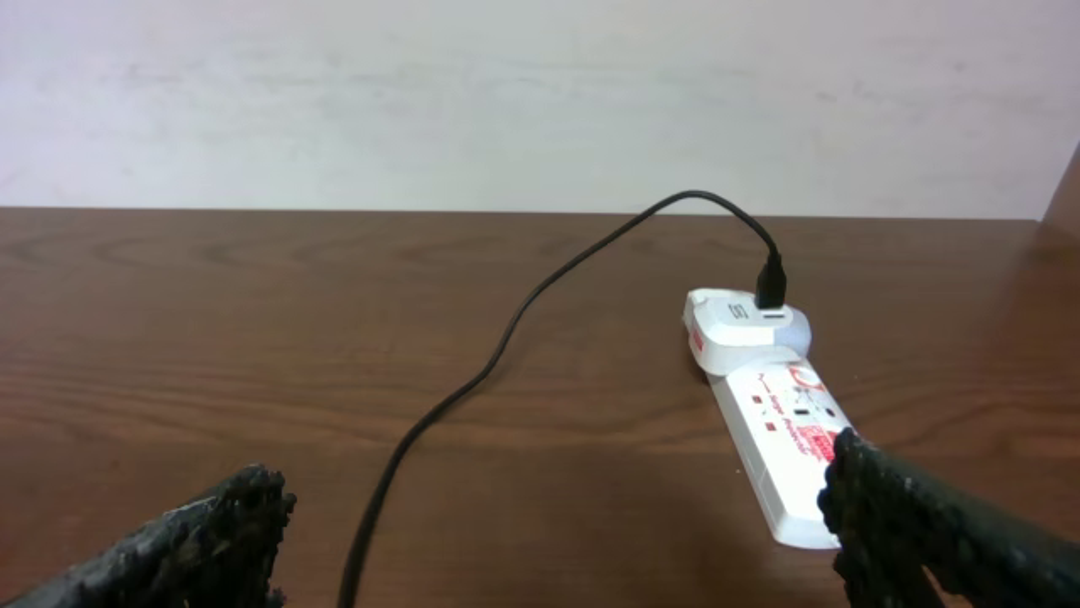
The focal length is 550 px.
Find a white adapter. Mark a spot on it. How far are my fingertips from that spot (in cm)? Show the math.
Where the fingertips would meet: pixel (533, 502), depth ≈ 9.5 cm
White adapter: pixel (785, 419), depth ≈ 30.6 cm
Ahead = object depth − fingertip depth = 30.6 − 9.5 = 21.1 cm
Right of the fingertips ≈ 14.1 cm
Down from the fingertips ≈ 3.2 cm
Straight-line distance = √(ahead² + right² + down²) = √(21.1² + 14.1² + 3.2²) = 25.6 cm
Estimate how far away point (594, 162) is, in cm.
58.6
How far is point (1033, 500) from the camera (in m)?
0.291
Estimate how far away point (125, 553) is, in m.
0.066
